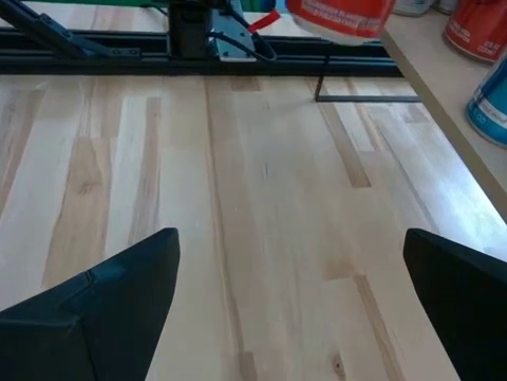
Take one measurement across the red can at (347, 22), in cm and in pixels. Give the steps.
Real span ≈ 5.4 cm
Opposite edges: (295, 22), (385, 22)
Apparent span = 385 - 295 = 90 px
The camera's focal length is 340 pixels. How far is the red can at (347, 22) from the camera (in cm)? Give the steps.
Depth = focal length × real span / apparent span = 340 × 5.4 / 90 = 20.4 cm
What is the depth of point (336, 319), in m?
0.28
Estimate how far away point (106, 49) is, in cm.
41.9
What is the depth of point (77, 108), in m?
0.39
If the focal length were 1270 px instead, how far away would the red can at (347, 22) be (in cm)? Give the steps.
Depth = focal length × real span / apparent span = 1270 × 5.4 / 90 = 76.2 cm
